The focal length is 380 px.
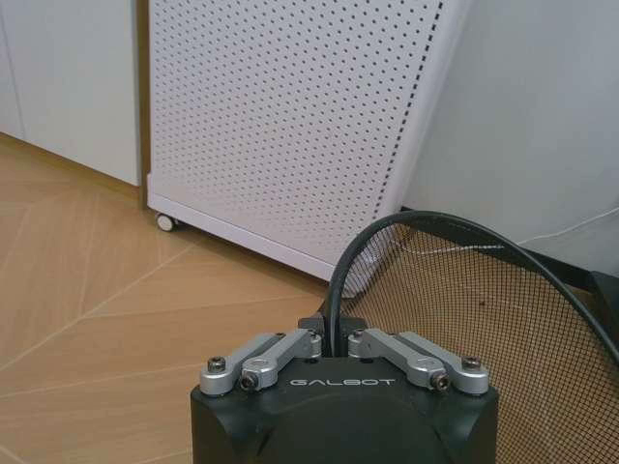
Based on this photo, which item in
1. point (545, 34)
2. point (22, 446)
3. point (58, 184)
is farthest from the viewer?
point (58, 184)

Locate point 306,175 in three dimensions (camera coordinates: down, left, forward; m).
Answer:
(-0.118, 0.011, 0.725)

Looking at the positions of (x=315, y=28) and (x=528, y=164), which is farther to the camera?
(x=528, y=164)

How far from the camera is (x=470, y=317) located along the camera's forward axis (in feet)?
2.94

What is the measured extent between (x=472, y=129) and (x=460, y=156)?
0.08 meters

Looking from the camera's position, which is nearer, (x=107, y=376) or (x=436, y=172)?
(x=107, y=376)

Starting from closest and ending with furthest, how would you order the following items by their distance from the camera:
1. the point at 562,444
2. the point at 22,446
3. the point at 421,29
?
the point at 22,446, the point at 421,29, the point at 562,444

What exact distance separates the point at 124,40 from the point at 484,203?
102.6 centimetres

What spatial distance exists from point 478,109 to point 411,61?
563mm

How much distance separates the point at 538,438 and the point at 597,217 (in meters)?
0.68

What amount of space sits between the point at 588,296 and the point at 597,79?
1.865 feet

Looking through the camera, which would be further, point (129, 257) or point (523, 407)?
point (129, 257)

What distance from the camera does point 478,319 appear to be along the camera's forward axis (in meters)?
0.90

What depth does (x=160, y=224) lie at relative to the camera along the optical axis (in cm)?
94.2

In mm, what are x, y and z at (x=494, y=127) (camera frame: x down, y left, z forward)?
(-305, -505, 1045)

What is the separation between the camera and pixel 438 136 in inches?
43.85

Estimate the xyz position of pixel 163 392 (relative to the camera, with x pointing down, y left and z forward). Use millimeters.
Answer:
(235, 224, 570)

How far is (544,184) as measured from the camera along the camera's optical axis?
1.05 meters

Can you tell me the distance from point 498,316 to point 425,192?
445 mm

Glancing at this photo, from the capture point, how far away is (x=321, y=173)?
0.71 m

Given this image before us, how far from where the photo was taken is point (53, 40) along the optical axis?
2.859 feet

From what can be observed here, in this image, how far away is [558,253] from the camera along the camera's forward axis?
1.11 m

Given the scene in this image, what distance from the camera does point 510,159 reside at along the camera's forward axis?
3.484 feet
